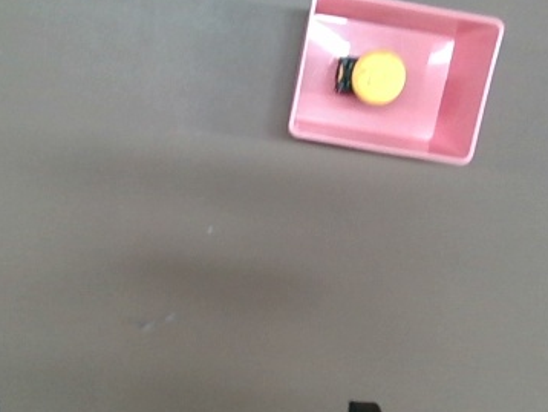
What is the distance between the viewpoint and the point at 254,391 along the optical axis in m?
0.575

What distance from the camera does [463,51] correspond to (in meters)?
0.500

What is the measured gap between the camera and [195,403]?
573mm

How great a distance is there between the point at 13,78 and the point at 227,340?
30.6 centimetres

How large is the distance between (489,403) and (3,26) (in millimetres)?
570

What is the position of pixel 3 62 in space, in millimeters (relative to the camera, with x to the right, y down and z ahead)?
(-231, -124, 486)

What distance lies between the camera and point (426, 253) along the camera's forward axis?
0.560 m

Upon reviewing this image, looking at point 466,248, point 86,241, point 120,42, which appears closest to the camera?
point 120,42

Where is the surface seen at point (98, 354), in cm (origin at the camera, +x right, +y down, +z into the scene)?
(-16.7, 14.2, 55.3)

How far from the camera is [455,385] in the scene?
0.592m

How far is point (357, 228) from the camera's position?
0.549 m

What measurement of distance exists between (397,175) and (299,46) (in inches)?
5.65

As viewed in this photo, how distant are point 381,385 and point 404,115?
0.259 meters

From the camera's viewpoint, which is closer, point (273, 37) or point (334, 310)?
point (273, 37)

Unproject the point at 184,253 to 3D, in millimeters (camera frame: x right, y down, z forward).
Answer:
(-83, 43, 538)

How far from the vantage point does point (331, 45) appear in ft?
1.668

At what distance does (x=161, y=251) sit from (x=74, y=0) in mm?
230

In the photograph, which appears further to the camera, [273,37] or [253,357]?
[253,357]

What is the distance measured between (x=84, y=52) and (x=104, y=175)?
107mm

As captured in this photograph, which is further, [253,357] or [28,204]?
[253,357]

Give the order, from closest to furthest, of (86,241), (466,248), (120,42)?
1. (120,42)
2. (86,241)
3. (466,248)

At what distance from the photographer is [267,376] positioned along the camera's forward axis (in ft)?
1.880

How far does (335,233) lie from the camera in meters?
0.548
